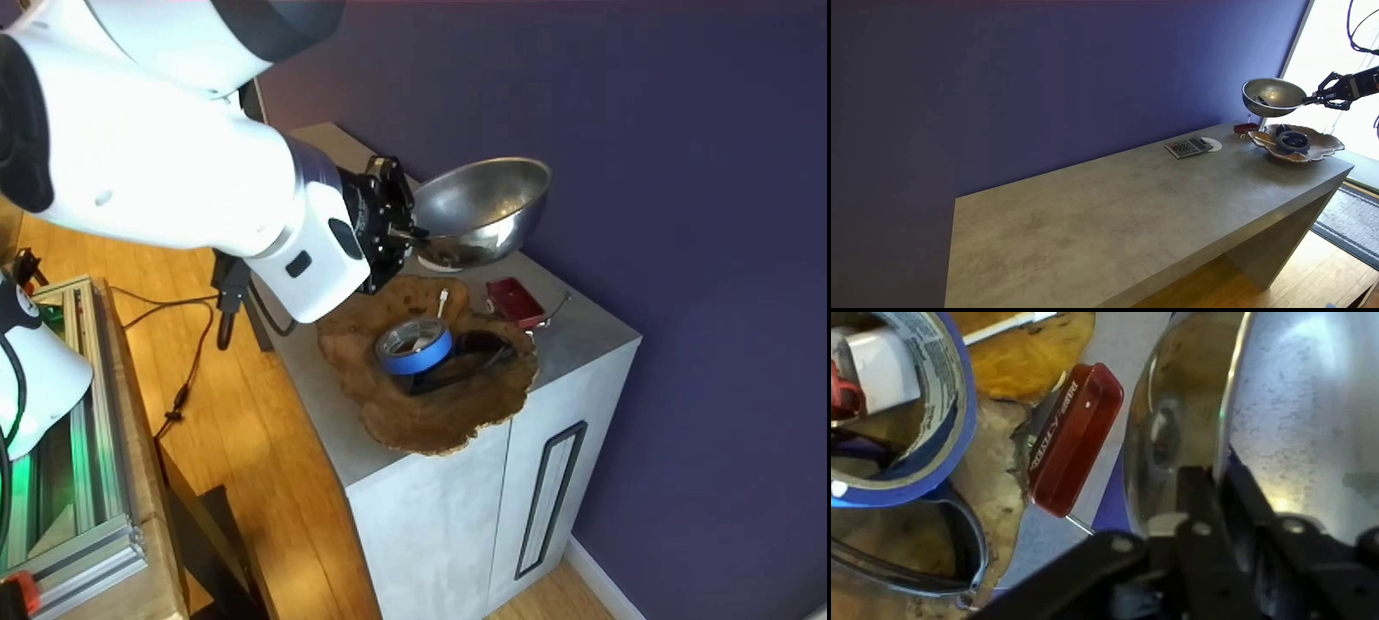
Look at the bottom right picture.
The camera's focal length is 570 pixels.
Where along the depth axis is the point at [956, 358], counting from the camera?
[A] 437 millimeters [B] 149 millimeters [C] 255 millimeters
C
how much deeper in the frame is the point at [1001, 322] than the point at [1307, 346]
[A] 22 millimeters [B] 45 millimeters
B
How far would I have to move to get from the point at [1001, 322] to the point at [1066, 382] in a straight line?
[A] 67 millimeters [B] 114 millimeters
B
